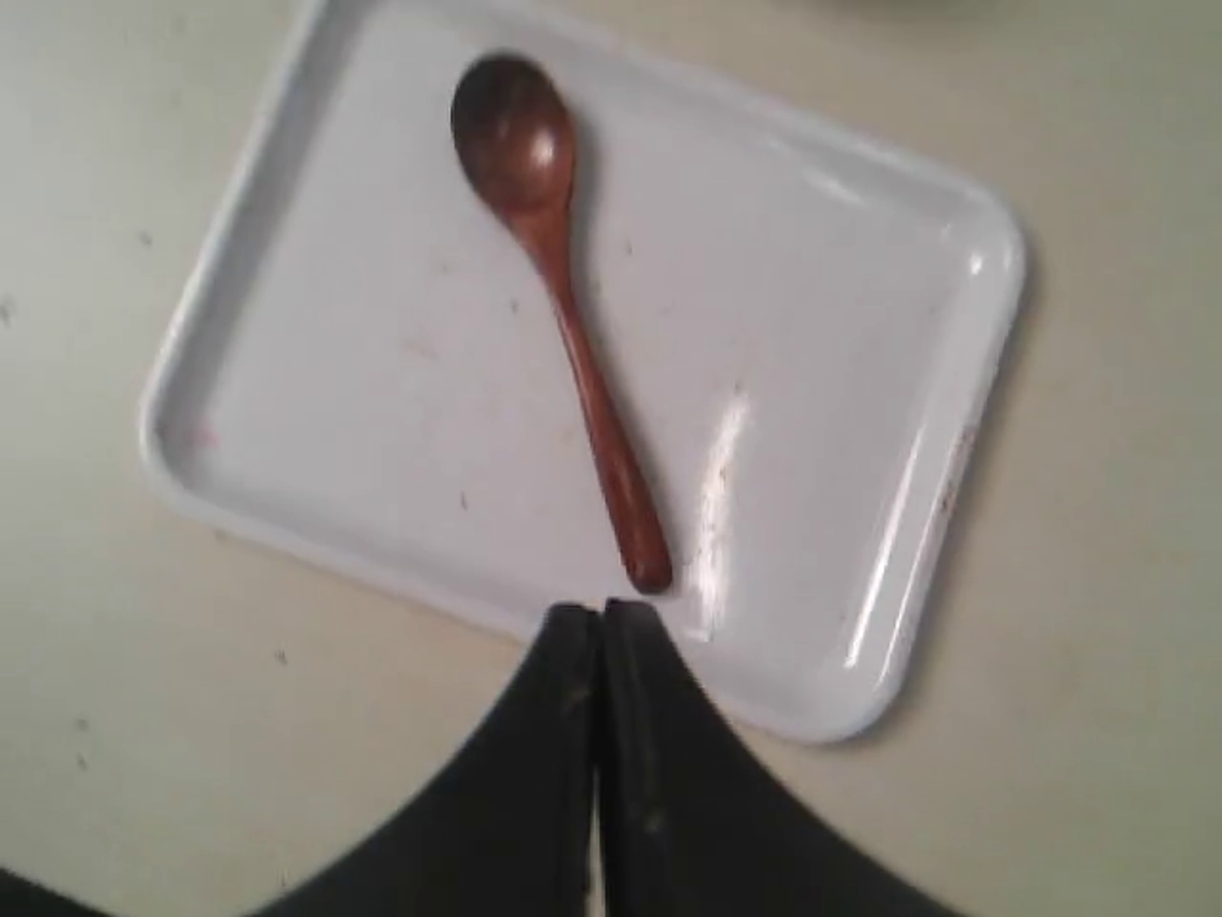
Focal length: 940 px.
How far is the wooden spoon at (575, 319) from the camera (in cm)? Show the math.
True span ~ 18.6 cm
Endpoints: (488, 58), (665, 589)
Apparent span = sqrt((665 - 488)**2 + (589 - 58)**2) = 560 px
Depth = focal length * true span / apparent span = 940 * 18.6 / 560 = 31.2 cm
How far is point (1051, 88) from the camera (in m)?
0.341
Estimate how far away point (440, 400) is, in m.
0.319
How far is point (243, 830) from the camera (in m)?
0.301
